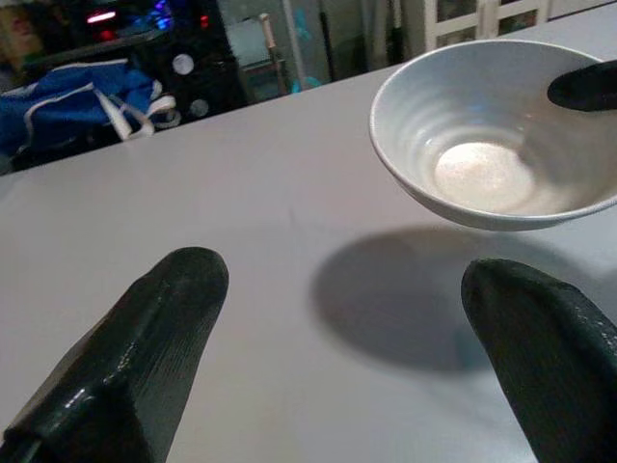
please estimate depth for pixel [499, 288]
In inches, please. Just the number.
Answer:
3.4
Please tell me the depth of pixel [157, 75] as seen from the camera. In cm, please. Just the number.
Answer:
93.3
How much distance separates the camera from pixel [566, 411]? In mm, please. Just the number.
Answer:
64
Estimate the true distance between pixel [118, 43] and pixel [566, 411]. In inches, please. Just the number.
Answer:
43.6
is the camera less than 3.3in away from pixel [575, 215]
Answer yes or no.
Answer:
No.
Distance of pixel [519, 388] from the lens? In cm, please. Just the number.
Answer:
7.9
